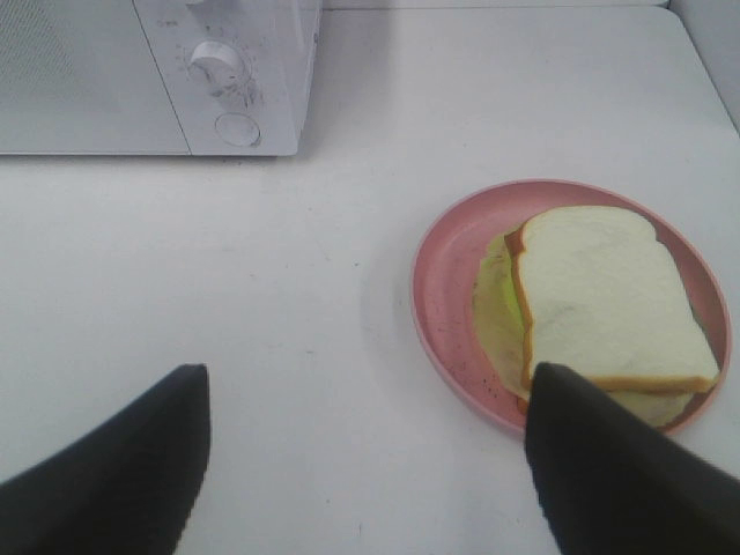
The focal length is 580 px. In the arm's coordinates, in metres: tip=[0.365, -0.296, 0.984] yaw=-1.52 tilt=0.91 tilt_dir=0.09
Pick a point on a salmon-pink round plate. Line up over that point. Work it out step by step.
Salmon-pink round plate: at (451, 253)
Where the gripper would land: (382, 537)
Gap right in the image ≈ 0.058 m
Gap up in the image ≈ 0.194 m
Image right, in the arm's axes = (cos(yaw), sin(yaw)) = (cos(-1.52), sin(-1.52)) = (0.051, -0.999)
Image up, in the arm's axes = (-sin(yaw), cos(yaw)) = (0.999, 0.051)
Move = gap right × image right + gap up × image up = 0.058 × (0.051, -0.999) + 0.194 × (0.999, 0.051) = (0.197, -0.048) m
Goal = tip + move = (0.365, -0.296) + (0.197, -0.048) = (0.562, -0.344) m
Length of the move = √(0.197² + (-0.048)²) = 0.203 m
Lined up before moving (within 0.02 m)? 0.203 ≥ 0.02, so no
